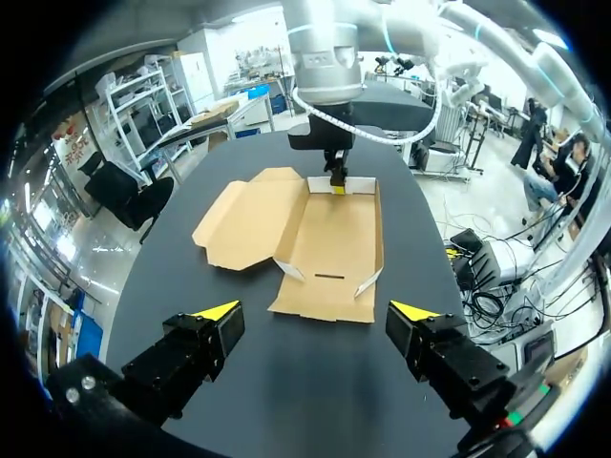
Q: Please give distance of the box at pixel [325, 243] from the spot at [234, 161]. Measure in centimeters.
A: about 46.1 cm
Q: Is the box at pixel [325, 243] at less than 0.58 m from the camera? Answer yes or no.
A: yes
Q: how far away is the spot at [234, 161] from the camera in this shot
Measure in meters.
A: about 0.594 m
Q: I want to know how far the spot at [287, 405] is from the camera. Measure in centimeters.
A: about 18.4 cm
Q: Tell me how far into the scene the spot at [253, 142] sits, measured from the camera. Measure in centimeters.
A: about 67.3 cm
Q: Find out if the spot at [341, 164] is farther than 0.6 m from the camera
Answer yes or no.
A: no
